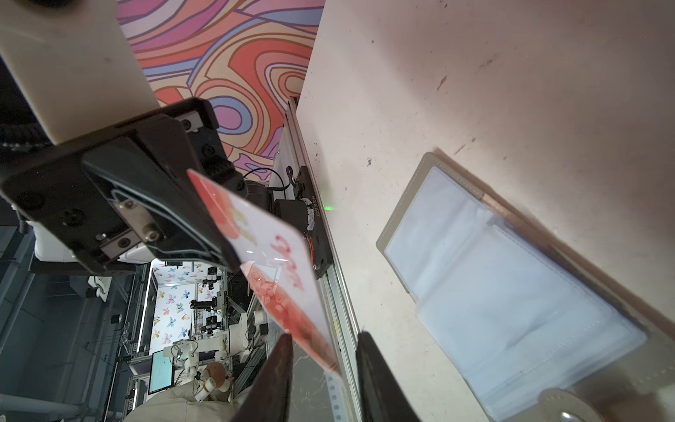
| closest between the point at <481, 216> and the point at <178, 24> | The point at <481, 216> |
| the point at <508, 337> ↔ the point at <573, 394> distance | 30 millimeters |
| the point at <100, 75> range from camera | 110 millimeters |
